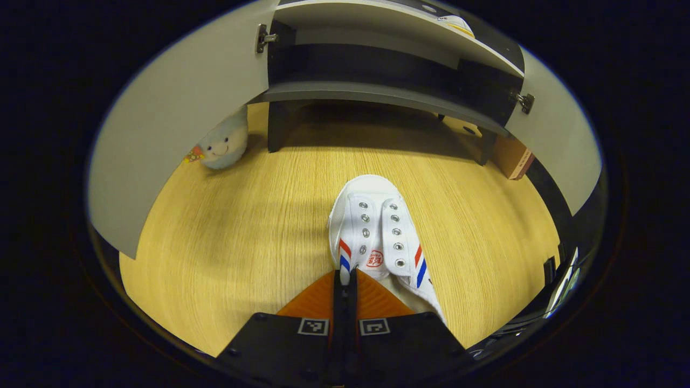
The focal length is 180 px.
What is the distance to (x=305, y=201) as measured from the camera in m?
0.233

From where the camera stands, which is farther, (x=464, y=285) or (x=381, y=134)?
(x=381, y=134)

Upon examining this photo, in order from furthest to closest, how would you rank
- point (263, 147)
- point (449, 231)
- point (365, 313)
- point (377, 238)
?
1. point (263, 147)
2. point (449, 231)
3. point (377, 238)
4. point (365, 313)

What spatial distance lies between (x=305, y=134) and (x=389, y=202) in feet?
0.869

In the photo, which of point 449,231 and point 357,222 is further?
point 449,231

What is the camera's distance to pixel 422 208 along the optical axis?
243mm

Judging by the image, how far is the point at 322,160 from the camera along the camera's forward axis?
291 millimetres

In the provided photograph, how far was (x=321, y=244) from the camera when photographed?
0.646ft

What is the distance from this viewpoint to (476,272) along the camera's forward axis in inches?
6.86

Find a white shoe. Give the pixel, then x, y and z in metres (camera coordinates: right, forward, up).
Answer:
[372,226], at (0.026, 0.157, -0.033)

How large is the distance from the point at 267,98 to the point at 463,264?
1.296ft

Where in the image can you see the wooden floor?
(236, 232)

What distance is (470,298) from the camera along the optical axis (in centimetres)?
14.8

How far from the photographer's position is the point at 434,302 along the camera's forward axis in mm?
111

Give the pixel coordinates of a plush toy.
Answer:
[221,145]

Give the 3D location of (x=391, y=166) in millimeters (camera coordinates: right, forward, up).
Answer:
(83, 296, 58)

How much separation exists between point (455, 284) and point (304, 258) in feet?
0.663

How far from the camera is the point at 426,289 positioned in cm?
12.0

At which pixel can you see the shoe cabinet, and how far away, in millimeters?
[377, 95], 199 millimeters

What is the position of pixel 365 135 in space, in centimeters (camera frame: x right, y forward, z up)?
(4.6, 35.7, 15.1)

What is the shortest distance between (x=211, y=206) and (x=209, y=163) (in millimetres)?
102
